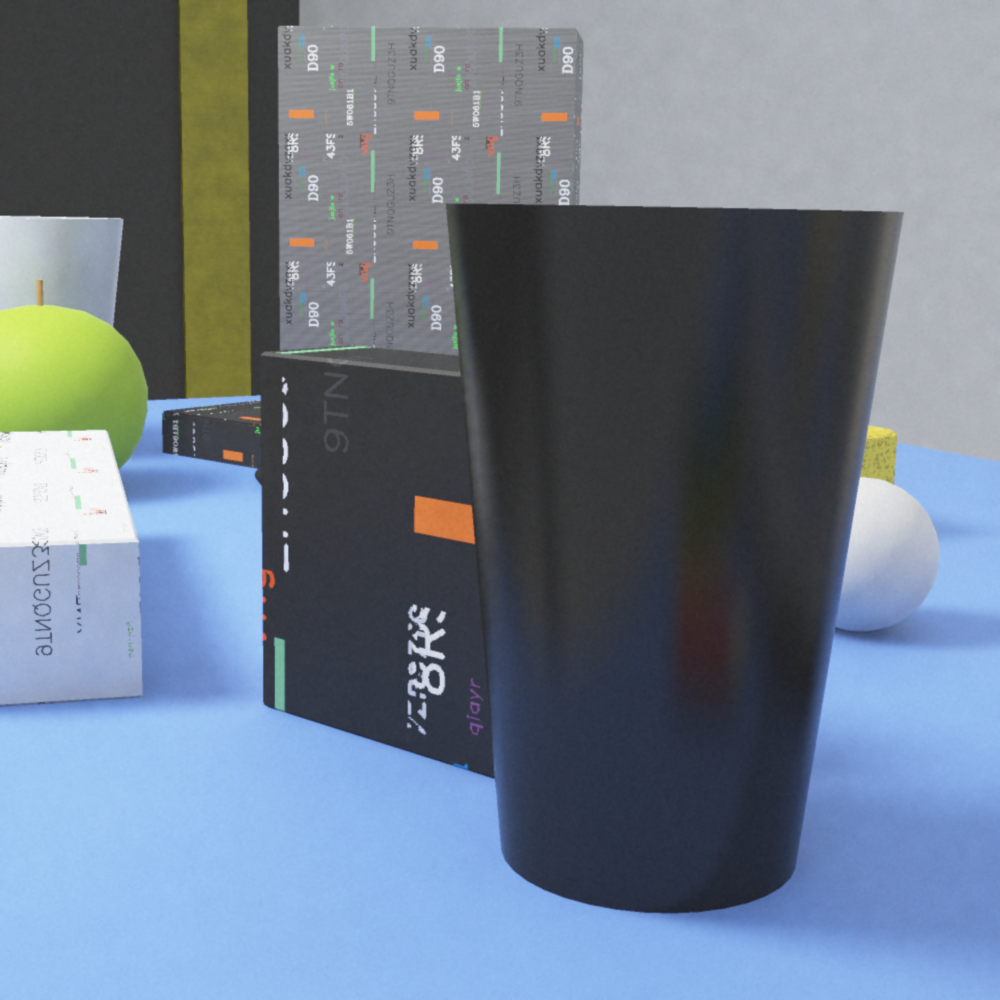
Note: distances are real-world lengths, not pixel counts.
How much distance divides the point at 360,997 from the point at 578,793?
0.050 meters

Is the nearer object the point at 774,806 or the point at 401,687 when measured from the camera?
the point at 774,806

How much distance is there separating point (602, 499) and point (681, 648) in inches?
1.06

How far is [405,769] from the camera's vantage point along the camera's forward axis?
324mm

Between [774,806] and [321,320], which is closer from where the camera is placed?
[774,806]

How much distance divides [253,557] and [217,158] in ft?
10.809

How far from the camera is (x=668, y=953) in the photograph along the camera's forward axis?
0.806 feet

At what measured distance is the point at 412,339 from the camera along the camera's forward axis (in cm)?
88.0

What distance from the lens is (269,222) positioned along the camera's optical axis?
3.872m

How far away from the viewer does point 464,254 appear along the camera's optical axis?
0.253 meters

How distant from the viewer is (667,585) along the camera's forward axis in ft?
0.800

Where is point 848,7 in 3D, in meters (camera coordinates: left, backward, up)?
(-0.666, -3.003, 0.942)

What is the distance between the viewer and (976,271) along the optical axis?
9.576 ft

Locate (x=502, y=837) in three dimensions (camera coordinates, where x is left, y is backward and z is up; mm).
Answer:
(0, -280, -60)

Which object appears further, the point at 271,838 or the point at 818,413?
the point at 271,838

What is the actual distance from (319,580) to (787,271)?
14.8 centimetres

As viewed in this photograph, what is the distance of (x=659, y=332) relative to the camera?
23.3 centimetres

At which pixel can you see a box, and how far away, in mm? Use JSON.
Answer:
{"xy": [372, 551], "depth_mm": 333}
